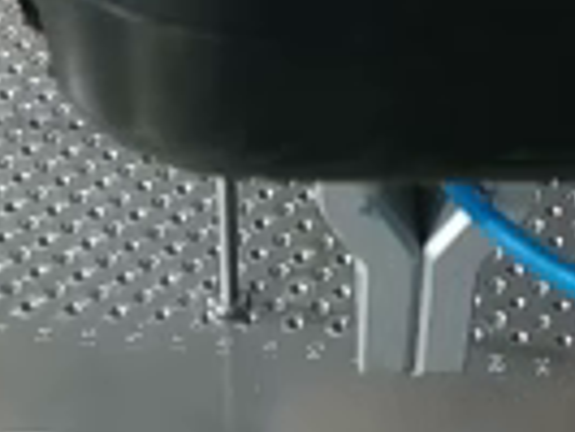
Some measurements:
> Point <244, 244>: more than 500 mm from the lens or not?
yep
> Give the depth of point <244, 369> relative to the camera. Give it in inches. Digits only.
22.3
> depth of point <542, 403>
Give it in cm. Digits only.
55.5
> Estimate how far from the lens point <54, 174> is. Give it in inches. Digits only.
25.5
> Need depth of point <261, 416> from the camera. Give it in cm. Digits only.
54.9
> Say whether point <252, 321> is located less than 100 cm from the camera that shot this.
yep
